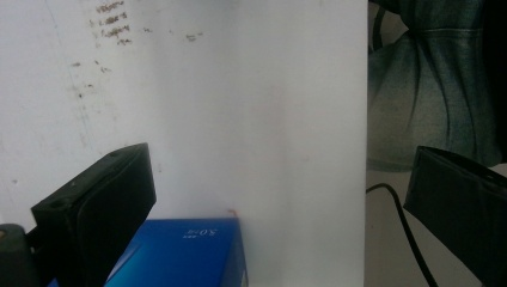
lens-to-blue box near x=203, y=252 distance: 24.0 centimeters
